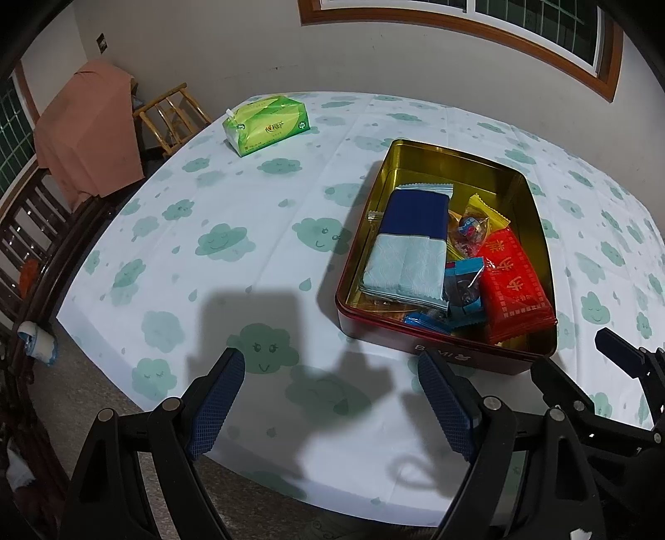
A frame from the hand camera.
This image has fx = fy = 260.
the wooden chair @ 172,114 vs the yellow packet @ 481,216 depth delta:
0.94 m
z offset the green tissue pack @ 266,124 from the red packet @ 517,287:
0.19 m
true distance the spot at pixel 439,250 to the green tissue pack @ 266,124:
0.35 m
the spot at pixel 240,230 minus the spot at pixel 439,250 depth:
0.12 m
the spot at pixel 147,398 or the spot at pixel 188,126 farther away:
the spot at pixel 188,126
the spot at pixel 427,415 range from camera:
0.17 m
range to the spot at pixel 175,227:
0.30 m
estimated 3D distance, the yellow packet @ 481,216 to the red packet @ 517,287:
0.06 m
